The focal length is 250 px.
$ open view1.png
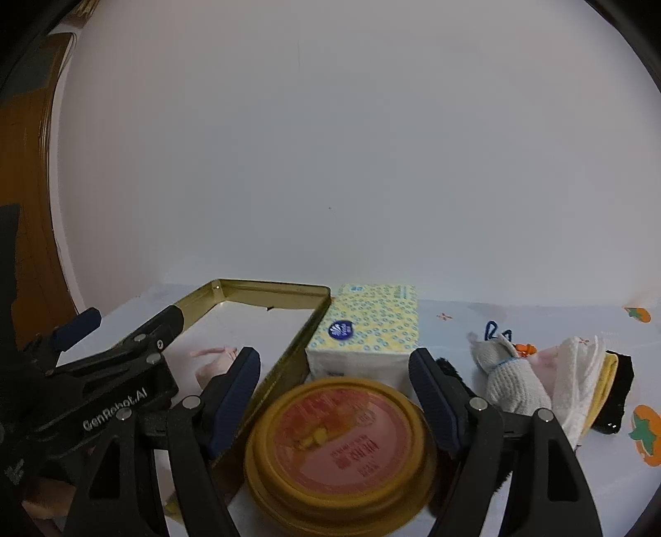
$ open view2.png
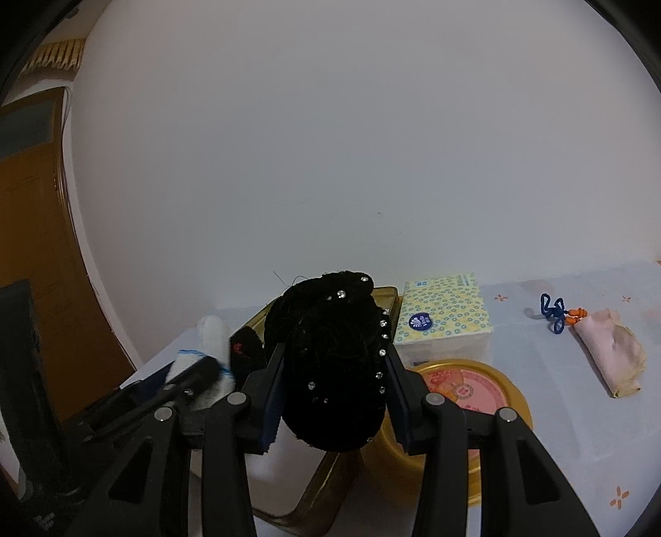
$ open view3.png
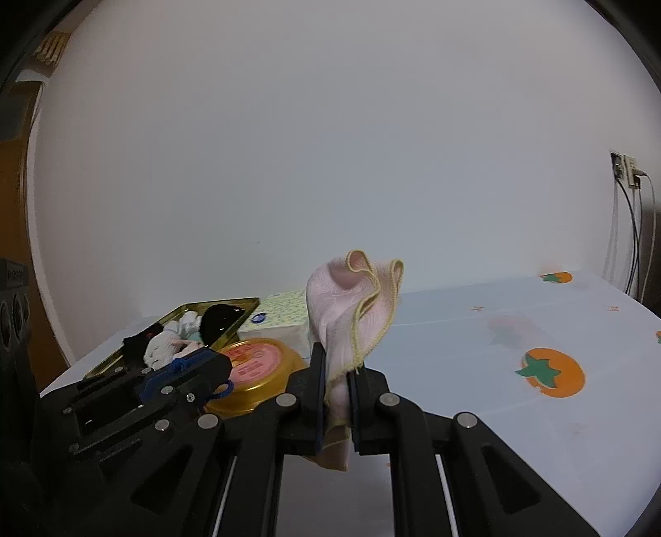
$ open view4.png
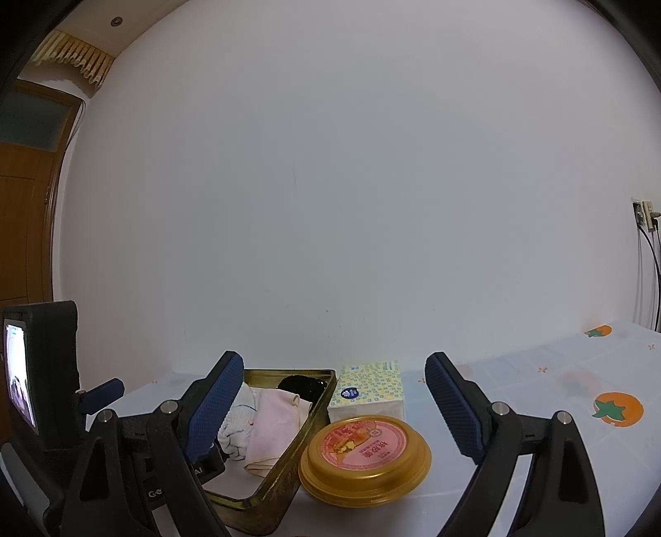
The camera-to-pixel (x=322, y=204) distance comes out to 43.7 centimeters.
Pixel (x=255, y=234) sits 46.7 centimeters from the camera.
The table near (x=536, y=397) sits 23.4 centimeters from the camera.
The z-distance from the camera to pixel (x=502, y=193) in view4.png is 37.0 centimeters.
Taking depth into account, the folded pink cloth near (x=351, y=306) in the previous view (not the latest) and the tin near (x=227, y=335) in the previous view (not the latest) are 24.5 centimeters apart.
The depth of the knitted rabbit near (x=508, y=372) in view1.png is 15.5 centimeters.
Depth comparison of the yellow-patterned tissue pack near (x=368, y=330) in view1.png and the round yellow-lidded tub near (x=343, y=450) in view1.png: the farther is the yellow-patterned tissue pack.
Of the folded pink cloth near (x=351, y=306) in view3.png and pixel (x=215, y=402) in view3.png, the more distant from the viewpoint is pixel (x=215, y=402) in view3.png.
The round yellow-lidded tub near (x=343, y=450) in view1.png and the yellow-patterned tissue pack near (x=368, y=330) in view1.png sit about 11.0 centimeters from each other.
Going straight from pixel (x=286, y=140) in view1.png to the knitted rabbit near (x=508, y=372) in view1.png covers 37.0 centimeters.
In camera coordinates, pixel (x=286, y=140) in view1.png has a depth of 30.8 centimeters.
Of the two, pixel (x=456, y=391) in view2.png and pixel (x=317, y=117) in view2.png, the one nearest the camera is pixel (x=456, y=391) in view2.png.
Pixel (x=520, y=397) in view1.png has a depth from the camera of 13.2 centimeters.
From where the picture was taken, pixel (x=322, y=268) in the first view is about 37.9 centimeters away.
